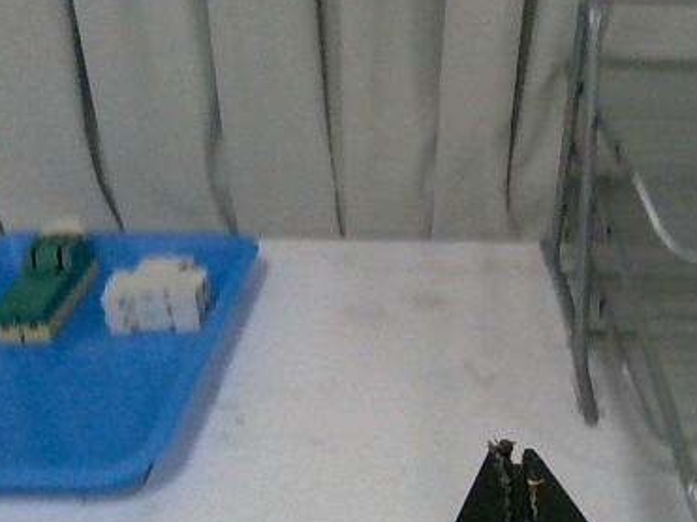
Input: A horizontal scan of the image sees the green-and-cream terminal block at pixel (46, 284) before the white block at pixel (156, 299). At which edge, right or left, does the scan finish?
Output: right
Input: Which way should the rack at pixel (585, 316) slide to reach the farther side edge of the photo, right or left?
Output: left
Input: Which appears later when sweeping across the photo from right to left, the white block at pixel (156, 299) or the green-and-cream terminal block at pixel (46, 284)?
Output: the green-and-cream terminal block
